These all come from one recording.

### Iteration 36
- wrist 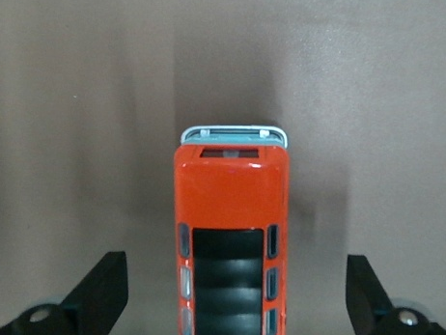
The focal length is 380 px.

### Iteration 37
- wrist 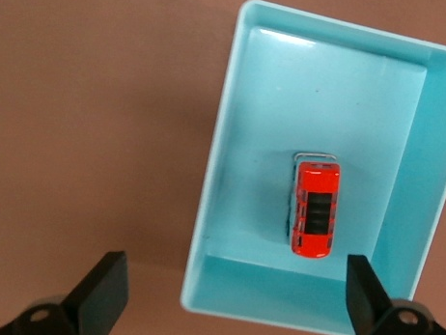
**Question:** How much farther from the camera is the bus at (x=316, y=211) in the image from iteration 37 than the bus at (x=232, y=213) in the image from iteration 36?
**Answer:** 27.2 cm

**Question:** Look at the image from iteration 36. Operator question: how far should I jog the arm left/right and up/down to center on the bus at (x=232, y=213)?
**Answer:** left by 0.2 cm and up by 3.0 cm

